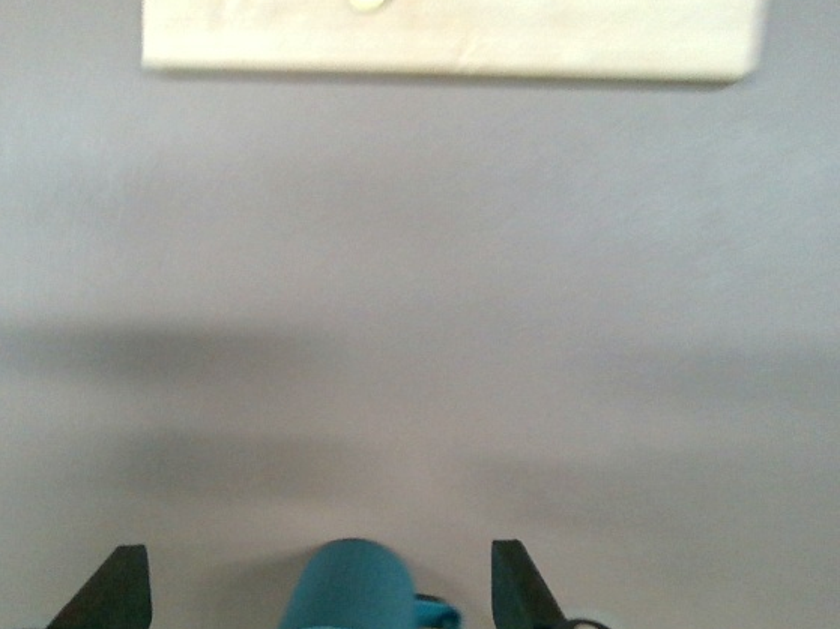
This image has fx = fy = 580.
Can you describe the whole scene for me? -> The view looks onto a smooth grey surface that is mostly empty, with a few soft, blurry shadows across it. At the bottom, a teal object that looks like a cup with a handle sits between two dark gripper fingers. Along the top edge is part of a pale, flat piece that looks like wood.
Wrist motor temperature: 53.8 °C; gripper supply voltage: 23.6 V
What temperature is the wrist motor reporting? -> The wrist motor is reporting 53.8 °C.
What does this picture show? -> A robot gripper's two dark fingers are on either side of a teal cup-like object on a plain grey surface, with a pale wooden piece at the far edge.
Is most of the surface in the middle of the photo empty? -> Yes, it's mostly bare.
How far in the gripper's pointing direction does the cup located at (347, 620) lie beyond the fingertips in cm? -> Approx. 10.4 centimetres.
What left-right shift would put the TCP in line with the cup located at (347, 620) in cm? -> 0.5 centimetres to the right, roughly.
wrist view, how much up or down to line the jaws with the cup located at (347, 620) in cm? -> Just 8.8 centimetres down.
